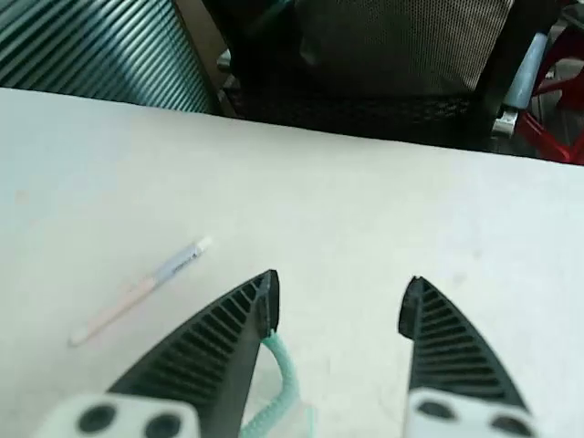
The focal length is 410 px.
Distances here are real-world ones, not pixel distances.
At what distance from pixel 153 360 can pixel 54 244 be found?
0.359 metres

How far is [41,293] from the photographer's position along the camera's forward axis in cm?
36.7

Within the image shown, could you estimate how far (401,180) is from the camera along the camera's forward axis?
0.391 m

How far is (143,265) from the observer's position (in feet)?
1.219

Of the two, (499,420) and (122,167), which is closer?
(499,420)

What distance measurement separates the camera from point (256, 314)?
0.120 metres

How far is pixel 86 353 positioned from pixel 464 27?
49.5 cm

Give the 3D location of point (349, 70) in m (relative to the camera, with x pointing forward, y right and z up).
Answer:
(0.569, 0.085, 0.195)

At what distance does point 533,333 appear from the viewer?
303 millimetres

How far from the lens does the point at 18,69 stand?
2.112 feet

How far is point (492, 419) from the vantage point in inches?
2.88

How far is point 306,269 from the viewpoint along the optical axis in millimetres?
351

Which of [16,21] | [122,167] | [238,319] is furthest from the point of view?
[16,21]

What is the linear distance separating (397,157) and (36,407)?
14.53 inches

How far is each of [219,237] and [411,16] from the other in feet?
1.085

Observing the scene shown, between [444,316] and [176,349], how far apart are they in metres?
0.070

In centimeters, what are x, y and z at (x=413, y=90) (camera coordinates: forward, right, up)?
(55.6, 17.0, 16.3)

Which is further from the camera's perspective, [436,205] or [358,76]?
[358,76]

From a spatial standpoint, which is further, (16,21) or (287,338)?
(16,21)

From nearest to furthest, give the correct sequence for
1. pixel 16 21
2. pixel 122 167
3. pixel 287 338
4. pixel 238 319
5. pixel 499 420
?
pixel 499 420, pixel 238 319, pixel 287 338, pixel 122 167, pixel 16 21

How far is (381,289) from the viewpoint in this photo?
33.5 centimetres

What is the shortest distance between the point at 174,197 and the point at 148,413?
0.351 meters

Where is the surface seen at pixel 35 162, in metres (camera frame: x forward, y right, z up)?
(0.459, -0.278, 0.055)
